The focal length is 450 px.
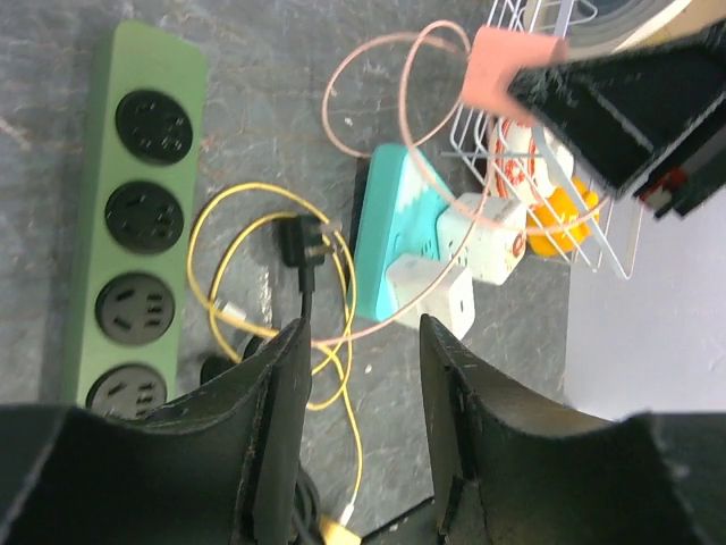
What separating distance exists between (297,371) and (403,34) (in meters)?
0.362

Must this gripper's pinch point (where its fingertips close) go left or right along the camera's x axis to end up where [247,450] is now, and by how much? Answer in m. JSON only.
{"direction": "left", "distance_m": 0.018}

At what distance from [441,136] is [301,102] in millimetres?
173

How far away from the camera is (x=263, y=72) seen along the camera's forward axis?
292 mm

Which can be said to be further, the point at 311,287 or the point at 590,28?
the point at 590,28

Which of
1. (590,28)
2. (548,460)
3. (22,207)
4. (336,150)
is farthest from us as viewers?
(590,28)

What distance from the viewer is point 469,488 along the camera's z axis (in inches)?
2.93

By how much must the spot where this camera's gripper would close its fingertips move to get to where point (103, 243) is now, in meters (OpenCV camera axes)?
(-0.121, -0.033, 0.055)

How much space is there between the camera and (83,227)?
0.688ft

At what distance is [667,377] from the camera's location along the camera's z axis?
66.5 cm

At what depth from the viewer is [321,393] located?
1.130 ft

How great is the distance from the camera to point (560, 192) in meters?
0.517

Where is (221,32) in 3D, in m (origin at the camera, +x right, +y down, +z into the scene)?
(-0.090, -0.148, 0.269)

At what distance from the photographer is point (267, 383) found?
0.091 metres

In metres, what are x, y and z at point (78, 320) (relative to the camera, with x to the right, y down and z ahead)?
(-0.135, 0.022, 0.205)

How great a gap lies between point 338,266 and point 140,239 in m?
0.159

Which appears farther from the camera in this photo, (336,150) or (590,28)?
(590,28)

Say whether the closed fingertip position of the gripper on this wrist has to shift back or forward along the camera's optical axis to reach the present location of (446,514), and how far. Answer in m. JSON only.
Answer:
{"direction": "back", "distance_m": 0.054}

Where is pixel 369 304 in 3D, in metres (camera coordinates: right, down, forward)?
(0.000, 0.024, 0.338)

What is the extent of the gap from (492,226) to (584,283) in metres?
0.475

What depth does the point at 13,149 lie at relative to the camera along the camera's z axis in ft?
0.659

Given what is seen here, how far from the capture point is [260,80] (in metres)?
0.290

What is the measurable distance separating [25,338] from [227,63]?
189 mm

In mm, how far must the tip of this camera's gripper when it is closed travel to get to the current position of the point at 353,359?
224

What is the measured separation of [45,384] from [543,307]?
23.36 inches

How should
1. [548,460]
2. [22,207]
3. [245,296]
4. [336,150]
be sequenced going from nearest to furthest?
1. [548,460]
2. [22,207]
3. [245,296]
4. [336,150]
